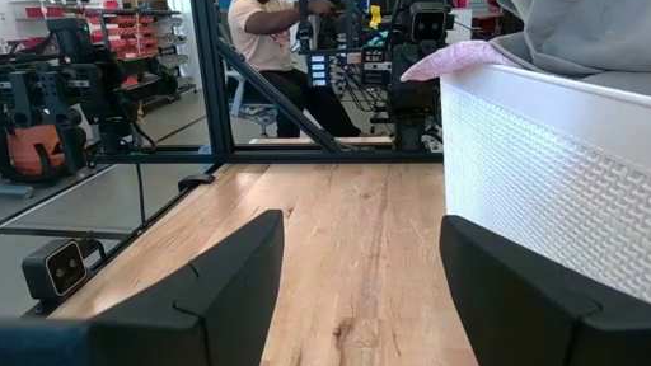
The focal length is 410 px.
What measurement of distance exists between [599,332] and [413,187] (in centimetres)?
64.1

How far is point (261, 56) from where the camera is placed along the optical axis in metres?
2.123

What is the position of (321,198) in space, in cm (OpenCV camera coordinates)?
(-0.7, 2.5, 66.1)

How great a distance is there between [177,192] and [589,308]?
2.480ft

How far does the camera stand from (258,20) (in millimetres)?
2004

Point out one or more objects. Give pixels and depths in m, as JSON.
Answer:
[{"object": "person", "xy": [270, 29], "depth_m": 2.015}]

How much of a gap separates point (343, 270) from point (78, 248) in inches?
11.69

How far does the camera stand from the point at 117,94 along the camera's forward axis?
0.750m

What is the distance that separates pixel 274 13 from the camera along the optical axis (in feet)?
6.619

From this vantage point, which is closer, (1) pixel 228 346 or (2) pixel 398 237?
(1) pixel 228 346

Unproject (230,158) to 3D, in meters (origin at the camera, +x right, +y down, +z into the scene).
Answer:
(-0.199, -0.052, 0.862)

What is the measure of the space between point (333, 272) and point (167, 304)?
0.418 meters

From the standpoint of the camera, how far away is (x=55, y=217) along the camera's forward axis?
111.38 inches

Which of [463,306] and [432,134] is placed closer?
[463,306]

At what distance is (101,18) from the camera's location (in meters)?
4.184

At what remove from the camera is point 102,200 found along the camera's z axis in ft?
9.973

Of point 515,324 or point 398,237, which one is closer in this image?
point 515,324

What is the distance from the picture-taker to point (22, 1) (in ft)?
14.268
